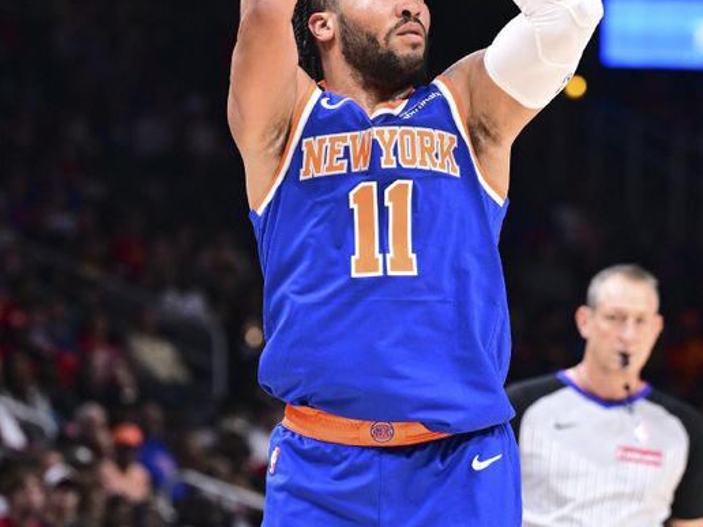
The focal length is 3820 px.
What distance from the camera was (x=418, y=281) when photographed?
8.26 metres

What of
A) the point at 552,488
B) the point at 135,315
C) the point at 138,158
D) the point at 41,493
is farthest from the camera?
the point at 138,158

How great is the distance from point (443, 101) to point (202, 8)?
3180cm

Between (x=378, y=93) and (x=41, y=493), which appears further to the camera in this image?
(x=41, y=493)

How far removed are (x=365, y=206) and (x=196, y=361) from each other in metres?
23.6

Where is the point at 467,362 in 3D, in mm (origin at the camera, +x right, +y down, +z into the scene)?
(253, 216, 8290)

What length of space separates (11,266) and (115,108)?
8489mm

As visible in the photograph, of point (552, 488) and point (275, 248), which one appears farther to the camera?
point (552, 488)

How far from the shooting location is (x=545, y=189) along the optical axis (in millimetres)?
41724

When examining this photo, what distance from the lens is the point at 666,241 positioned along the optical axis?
38938 millimetres

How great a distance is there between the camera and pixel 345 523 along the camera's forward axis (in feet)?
26.9

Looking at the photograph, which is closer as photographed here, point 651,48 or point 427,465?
point 427,465

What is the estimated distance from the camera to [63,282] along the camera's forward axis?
1230 inches

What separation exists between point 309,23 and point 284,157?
0.66 metres

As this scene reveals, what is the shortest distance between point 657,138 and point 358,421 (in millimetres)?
33070

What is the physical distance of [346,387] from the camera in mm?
8192

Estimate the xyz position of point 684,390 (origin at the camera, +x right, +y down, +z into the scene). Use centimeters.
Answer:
(301, 115, 3449)

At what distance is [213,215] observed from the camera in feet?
123

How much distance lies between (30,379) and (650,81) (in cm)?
1772

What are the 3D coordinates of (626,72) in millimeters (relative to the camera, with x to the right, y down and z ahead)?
(3125, -2171, 43415)

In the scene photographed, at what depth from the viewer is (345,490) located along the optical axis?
8.19m

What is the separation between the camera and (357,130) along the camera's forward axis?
852 centimetres

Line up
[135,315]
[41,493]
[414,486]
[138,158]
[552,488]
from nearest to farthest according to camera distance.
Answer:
1. [414,486]
2. [552,488]
3. [41,493]
4. [135,315]
5. [138,158]
